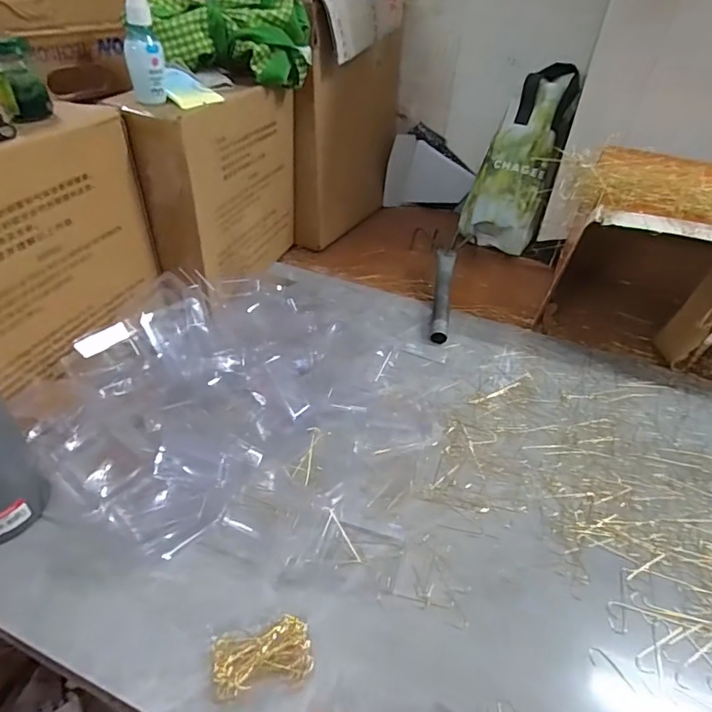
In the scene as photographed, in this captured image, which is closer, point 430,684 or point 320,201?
point 430,684

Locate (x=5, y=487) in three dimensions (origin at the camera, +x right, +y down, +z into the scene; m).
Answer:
(-0.306, 0.115, 0.433)

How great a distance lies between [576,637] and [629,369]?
40.3 cm

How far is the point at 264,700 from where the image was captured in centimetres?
35.7

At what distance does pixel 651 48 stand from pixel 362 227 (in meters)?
0.547

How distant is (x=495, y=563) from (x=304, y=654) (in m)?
0.186

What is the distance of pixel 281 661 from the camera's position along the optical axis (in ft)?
1.213

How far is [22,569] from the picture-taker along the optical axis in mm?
425

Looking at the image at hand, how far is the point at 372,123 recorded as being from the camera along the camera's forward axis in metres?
0.953

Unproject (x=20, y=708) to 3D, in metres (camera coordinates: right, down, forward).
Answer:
(-0.405, 0.426, 0.598)

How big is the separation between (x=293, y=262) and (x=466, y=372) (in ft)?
1.280

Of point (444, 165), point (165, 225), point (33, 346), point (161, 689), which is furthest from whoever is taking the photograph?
point (444, 165)

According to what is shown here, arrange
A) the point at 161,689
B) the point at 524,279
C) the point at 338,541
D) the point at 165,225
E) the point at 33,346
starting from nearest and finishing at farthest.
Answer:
1. the point at 161,689
2. the point at 338,541
3. the point at 33,346
4. the point at 165,225
5. the point at 524,279

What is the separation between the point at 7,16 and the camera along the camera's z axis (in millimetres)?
603

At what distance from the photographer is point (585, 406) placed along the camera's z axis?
2.047 ft

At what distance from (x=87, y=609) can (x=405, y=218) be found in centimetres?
88.9

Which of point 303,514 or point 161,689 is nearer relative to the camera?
point 161,689

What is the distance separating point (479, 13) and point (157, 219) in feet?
2.385

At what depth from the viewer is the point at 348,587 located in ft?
1.394

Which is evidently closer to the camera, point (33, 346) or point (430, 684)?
point (430, 684)

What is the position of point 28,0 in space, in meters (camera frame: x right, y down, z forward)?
(-0.405, -0.440, 0.612)

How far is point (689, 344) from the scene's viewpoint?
682 millimetres

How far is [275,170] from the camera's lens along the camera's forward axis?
0.770 m
